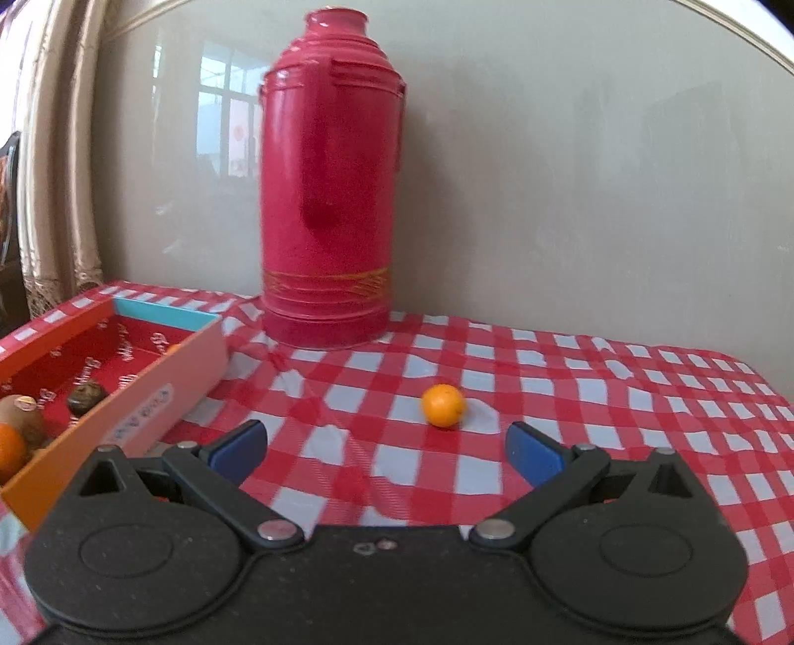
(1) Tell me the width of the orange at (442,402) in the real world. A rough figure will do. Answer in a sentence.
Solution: That'd be about 30 mm.
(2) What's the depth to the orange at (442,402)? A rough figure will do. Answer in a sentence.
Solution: It's roughly 255 mm from the lens.
